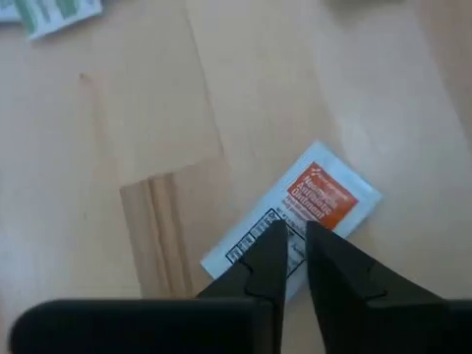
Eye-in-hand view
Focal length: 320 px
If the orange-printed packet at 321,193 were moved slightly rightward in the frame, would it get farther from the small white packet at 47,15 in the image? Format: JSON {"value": "yes"}
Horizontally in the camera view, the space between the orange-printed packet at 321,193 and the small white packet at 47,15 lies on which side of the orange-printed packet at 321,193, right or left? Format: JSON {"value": "left"}
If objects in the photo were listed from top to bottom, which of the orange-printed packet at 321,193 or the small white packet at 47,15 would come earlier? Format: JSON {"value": "the small white packet"}
